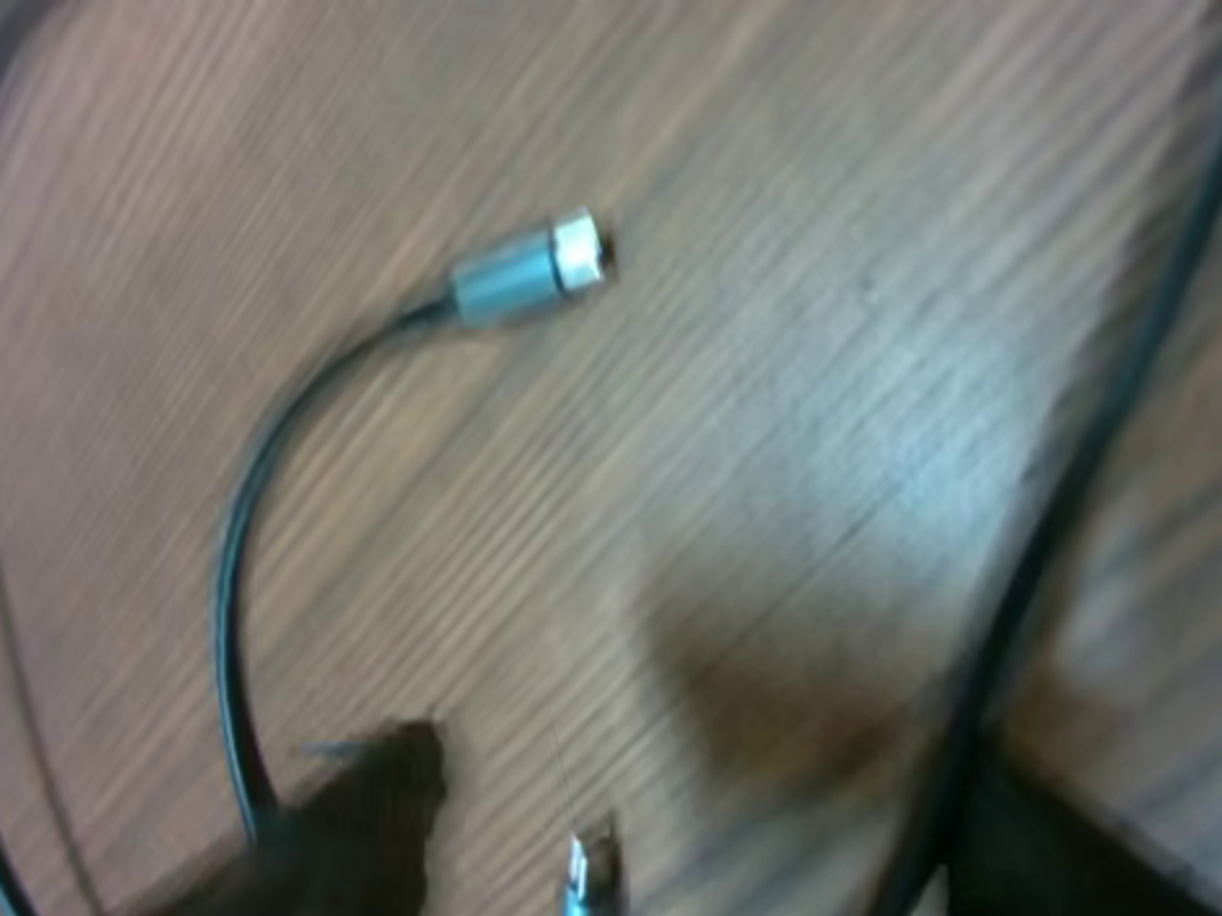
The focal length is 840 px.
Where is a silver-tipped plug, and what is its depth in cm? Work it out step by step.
Location: (544, 266)
Opposite edges: (518, 238), (547, 310)
Apparent span = √((547 − 518)² + (310 − 238)²) = 78 px
Physical span ≈ 1.3 cm
Depth = focal length × physical span / apparent span = 840 × 1.3 / 78 = 14.0 cm
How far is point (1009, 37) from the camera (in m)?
0.114
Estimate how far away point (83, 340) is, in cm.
19.8
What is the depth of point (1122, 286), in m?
0.109
